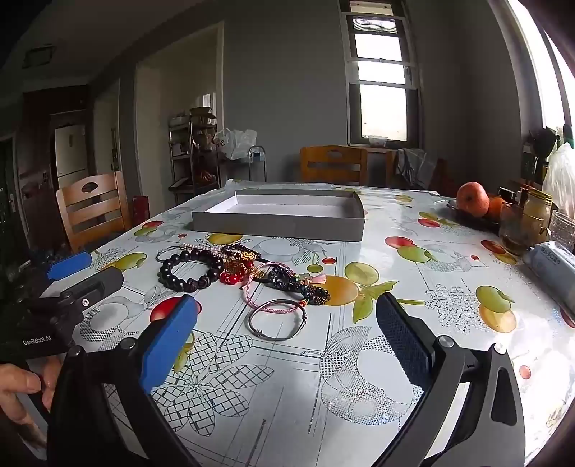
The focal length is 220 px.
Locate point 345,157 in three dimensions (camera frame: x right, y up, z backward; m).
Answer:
(0.374, 0.480, -1.272)

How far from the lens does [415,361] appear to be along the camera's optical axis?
6.3 centimetres

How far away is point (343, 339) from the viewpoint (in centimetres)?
15.4

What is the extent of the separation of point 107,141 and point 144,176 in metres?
1.34

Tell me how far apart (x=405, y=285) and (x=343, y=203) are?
0.30m

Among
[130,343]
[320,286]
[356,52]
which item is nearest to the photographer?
[130,343]

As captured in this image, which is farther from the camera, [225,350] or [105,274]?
[225,350]

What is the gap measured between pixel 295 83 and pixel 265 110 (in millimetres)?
302

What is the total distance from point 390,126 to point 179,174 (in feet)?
7.92

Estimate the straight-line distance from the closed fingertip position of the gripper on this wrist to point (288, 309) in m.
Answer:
0.07

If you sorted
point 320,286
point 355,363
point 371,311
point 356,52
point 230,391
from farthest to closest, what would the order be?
point 356,52, point 320,286, point 371,311, point 355,363, point 230,391

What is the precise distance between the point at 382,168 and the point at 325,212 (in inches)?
40.97

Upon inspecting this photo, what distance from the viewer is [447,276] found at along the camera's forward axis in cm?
22.8

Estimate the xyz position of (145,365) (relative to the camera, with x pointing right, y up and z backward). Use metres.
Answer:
(-0.047, -0.044, -0.055)

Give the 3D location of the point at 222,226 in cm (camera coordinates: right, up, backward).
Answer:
(-10.3, 1.6, -36.3)

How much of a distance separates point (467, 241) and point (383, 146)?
1231mm

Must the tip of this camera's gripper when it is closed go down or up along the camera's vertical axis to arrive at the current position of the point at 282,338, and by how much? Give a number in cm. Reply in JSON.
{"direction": "down", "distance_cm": 4.3}

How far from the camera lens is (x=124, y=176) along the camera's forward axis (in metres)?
2.05

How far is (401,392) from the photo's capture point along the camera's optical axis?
100mm

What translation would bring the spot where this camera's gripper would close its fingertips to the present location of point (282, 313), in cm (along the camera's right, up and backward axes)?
(-0.3, -3.2, -5.8)

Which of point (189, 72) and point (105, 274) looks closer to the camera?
point (105, 274)

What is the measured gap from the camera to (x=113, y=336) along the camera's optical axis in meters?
0.13

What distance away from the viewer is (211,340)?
15.1 cm

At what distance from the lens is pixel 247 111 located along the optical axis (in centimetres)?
144.5

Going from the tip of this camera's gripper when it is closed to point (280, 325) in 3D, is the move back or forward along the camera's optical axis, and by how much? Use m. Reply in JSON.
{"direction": "forward", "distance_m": 0.043}

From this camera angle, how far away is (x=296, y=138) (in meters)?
1.42

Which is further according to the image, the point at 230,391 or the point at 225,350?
the point at 225,350
